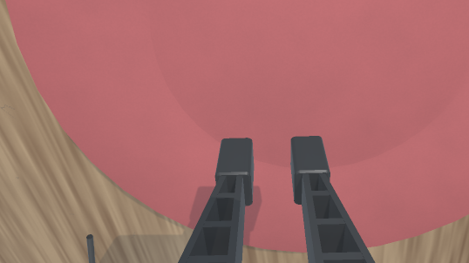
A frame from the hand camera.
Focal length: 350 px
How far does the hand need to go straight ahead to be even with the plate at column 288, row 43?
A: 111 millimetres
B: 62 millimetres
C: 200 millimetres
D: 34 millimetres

B

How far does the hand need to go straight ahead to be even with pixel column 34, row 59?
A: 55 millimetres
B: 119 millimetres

A

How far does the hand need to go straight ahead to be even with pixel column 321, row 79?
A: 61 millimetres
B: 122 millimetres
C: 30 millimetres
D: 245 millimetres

A

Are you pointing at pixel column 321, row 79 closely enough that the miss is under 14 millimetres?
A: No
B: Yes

A

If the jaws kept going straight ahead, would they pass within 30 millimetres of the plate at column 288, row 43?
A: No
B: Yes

B

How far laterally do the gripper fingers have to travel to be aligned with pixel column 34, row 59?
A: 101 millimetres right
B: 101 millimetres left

B

